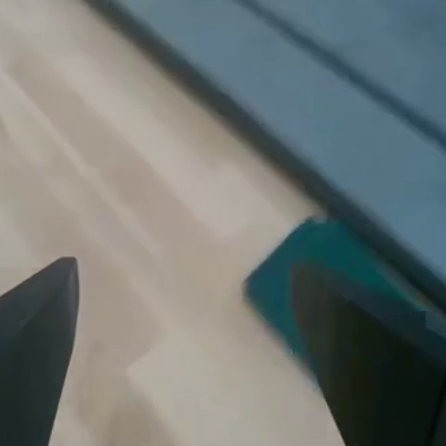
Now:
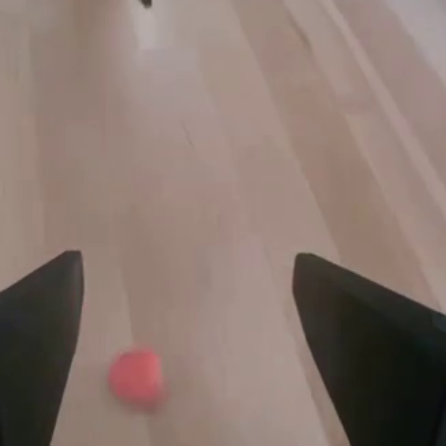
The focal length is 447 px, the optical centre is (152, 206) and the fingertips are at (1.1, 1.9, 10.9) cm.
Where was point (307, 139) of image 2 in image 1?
[23, 214]
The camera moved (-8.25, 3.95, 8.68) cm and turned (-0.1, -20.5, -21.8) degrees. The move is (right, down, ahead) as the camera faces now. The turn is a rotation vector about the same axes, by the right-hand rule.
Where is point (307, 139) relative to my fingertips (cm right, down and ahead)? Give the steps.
In image 1: (23, 214)
Lens distortion: small
Corrected for the turn = (23, 214) rotated by (0.1, 20.5, 21.8) degrees = (189, 196)
Shift in x = 189 - 307 = -118 px
Pixels from centre = 189 - 152 = 37 px
Depth = (focal length · move right - pixels from centre · move ahead) / shift = (447 · (-8.25) - 37 · 8.68) / (-118) = (-3687.75 - 321.16) / (-118) = -4008.91 / (-118) = 34.0 cm
Right of the camera = (x - centre x) · depth / focal length = (307 - 152) · 34.0 / 447 = 11.8 cm
Down from the camera = (y - centre y) · depth / focal length = (139 - 206) · 34.0 / 447 = -5.1 cm
Offset = (right, down, depth) - fingertips = (11.8, -5.1, 34.0) - (1.1, 1.9, 10.9) = (10.7, -7.0, 23.1) cm
Would the fingertips close on that exact spot? no
